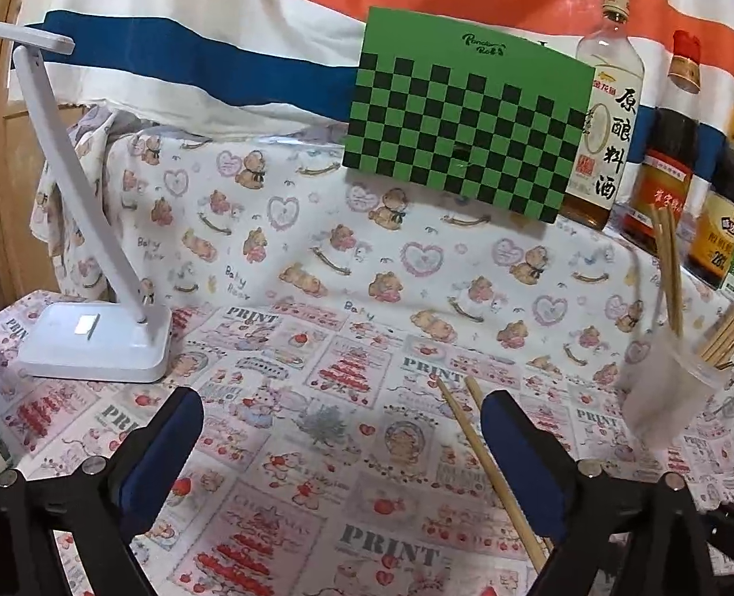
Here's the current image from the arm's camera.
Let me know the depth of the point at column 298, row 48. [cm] About 26.1 cm
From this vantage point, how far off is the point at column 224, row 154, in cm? About 29.0 cm
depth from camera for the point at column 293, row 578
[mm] About 126 mm
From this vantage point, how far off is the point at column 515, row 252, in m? About 0.281 m
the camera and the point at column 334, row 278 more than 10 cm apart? Yes
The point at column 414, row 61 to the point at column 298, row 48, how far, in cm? About 12.6 cm
